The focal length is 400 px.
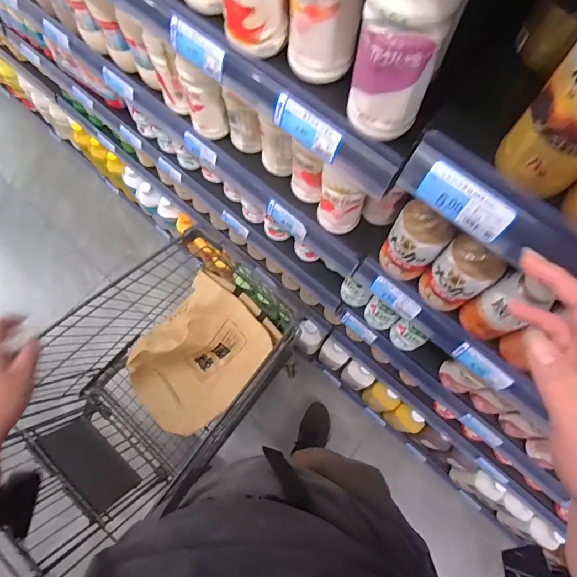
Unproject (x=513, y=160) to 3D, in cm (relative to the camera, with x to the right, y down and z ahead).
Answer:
(17.0, -9.7, 30.5)

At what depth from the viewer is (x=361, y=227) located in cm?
63.6

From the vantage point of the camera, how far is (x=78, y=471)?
90.1 centimetres

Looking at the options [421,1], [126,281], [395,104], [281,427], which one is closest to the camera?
[421,1]

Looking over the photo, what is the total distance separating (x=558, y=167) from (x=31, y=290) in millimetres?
1840

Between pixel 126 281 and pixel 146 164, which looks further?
pixel 146 164

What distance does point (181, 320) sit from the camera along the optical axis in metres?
1.079

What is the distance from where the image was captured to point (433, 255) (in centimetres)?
50.1

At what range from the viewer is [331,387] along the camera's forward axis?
146.1 cm

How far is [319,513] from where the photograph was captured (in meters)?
0.431

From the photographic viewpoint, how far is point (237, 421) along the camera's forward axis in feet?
3.901

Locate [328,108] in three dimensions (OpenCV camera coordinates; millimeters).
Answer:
(41, -182, 410)

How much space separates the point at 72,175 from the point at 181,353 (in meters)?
1.297

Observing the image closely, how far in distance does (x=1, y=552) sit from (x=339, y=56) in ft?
2.957

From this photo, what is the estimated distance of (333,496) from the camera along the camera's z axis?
496 millimetres

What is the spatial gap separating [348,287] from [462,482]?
88.4 centimetres

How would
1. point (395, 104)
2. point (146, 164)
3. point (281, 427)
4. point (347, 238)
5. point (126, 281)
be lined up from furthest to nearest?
1. point (281, 427)
2. point (146, 164)
3. point (126, 281)
4. point (347, 238)
5. point (395, 104)

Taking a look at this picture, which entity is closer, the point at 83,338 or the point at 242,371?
the point at 83,338

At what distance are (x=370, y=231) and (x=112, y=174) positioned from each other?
3.879 feet

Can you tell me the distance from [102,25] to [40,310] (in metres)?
1.281

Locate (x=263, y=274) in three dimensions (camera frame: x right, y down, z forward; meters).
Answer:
(-0.073, -0.041, 1.166)

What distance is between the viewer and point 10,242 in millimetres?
1685
